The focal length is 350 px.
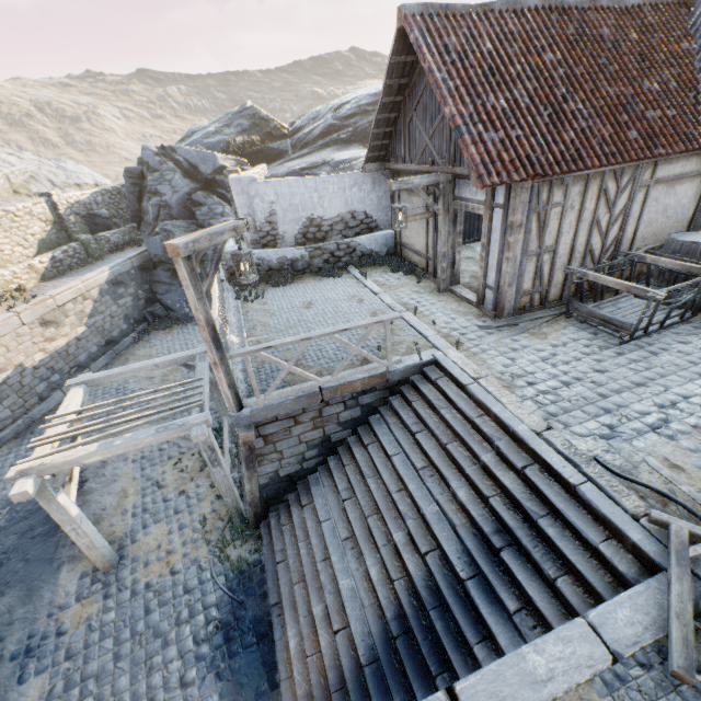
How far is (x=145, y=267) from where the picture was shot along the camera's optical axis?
17.9 metres

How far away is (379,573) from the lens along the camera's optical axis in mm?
5418

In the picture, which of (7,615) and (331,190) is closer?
(7,615)

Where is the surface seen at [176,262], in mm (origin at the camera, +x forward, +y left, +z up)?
(4805, 2380, 1209)

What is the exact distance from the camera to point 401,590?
5012 mm

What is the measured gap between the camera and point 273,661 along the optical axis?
5809mm

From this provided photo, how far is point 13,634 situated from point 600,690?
31.1ft

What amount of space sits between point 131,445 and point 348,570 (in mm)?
4337

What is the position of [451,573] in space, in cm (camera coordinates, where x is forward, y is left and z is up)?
(479, -139, -305)

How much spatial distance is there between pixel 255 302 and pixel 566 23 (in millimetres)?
9959

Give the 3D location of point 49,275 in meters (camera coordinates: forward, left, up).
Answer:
(15.55, 13.34, 3.33)

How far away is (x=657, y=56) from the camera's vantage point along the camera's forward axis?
26.2ft

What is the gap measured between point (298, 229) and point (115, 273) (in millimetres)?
9727

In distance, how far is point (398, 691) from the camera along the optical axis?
439 cm

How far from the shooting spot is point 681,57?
317 inches

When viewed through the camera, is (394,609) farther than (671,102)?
No

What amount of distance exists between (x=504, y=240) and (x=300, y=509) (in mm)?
7011

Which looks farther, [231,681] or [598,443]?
[231,681]

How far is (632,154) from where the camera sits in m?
6.85

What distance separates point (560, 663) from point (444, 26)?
397 inches

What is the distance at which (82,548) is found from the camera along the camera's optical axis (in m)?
6.91

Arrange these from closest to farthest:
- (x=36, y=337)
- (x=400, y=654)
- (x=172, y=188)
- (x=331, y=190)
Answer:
(x=400, y=654) → (x=331, y=190) → (x=36, y=337) → (x=172, y=188)

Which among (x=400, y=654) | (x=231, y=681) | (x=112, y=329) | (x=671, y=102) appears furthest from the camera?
(x=112, y=329)
